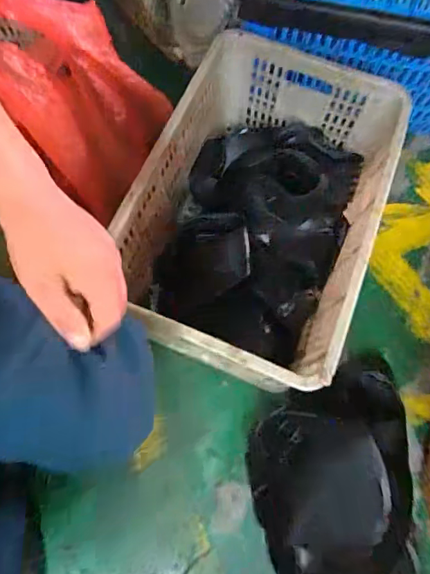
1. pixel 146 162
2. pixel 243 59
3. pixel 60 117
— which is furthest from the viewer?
pixel 243 59

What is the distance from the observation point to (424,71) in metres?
0.771

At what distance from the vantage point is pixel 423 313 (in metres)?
0.914

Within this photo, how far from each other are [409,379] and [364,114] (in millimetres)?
502

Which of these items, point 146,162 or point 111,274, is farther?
point 146,162

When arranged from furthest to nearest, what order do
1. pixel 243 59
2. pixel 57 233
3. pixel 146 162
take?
pixel 243 59 → pixel 146 162 → pixel 57 233

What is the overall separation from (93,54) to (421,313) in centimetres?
75.6

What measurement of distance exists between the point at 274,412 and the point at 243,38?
0.666 meters

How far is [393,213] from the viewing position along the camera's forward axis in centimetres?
97.4

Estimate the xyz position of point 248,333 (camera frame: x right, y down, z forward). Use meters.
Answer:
(0.058, 0.064, 0.827)

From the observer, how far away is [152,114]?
0.666 m

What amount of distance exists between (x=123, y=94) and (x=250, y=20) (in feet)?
0.982

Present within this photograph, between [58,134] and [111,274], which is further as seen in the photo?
[58,134]

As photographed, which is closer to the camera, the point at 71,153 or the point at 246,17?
the point at 71,153

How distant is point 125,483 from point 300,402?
328 millimetres

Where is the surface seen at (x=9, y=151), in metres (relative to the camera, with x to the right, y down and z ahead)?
(-0.151, -0.104, 0.324)

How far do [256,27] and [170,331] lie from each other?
0.548 m

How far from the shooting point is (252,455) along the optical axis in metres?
0.867

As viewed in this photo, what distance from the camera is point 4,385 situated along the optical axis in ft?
1.507

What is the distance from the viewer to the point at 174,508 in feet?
2.843

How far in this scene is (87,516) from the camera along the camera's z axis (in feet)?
2.809

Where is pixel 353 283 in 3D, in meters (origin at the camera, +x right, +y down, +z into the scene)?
(0.200, -0.018, 0.670)

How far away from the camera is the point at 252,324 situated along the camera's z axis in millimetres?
826
